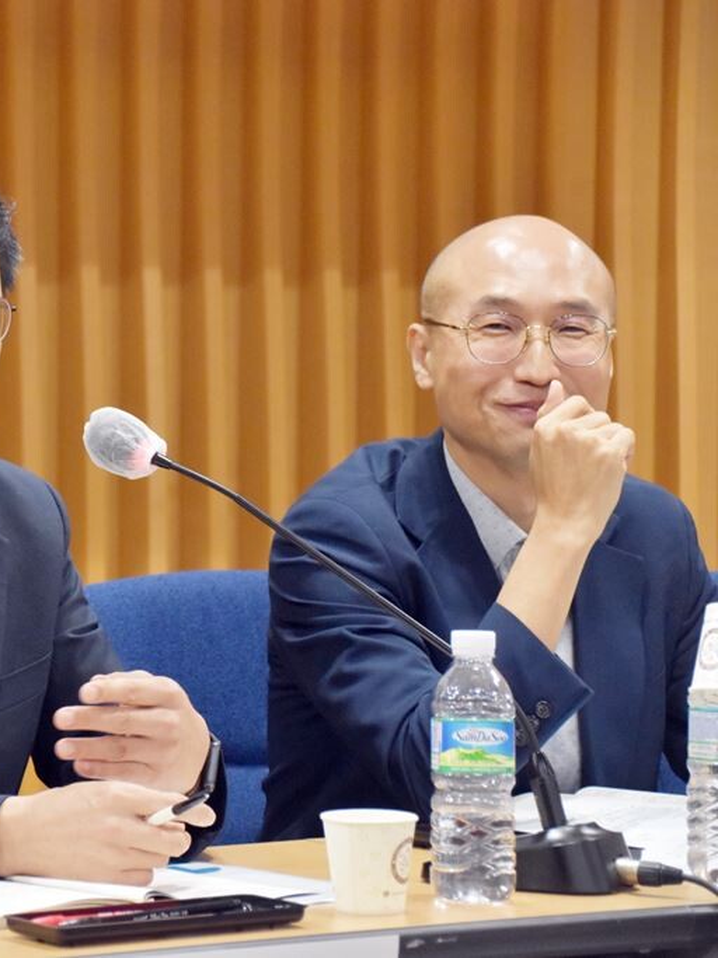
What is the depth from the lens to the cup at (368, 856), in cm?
300.9
